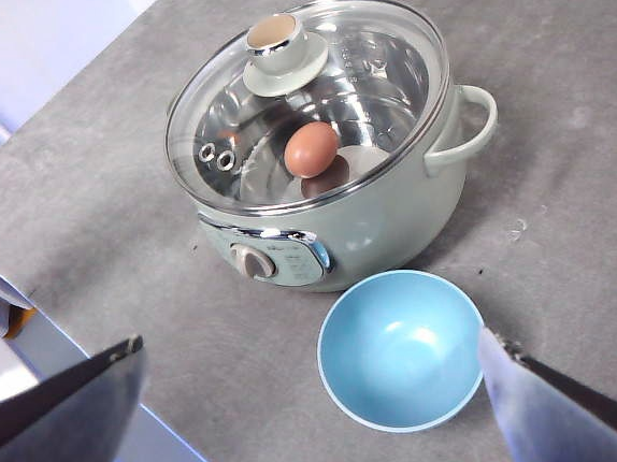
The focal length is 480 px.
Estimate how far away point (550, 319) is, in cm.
37.8
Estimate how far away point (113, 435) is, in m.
0.110
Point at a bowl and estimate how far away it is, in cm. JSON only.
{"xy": [397, 350], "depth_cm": 39.2}
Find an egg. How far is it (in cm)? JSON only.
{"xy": [313, 144], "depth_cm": 42.9}
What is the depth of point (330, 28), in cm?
43.0
